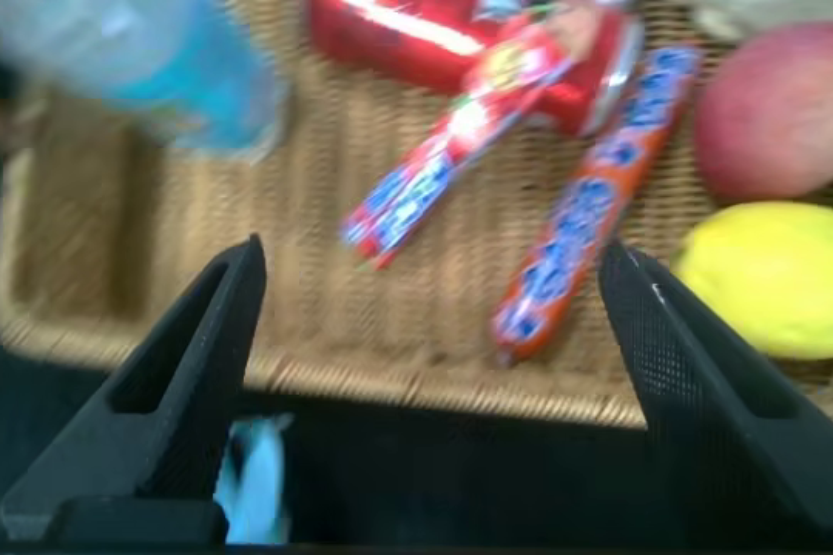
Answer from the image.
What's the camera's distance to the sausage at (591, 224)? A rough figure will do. 23 cm
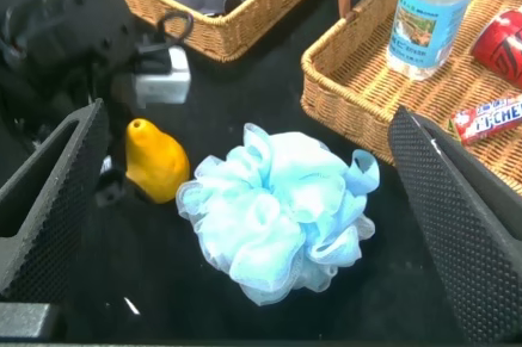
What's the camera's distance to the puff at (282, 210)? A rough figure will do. 28 cm
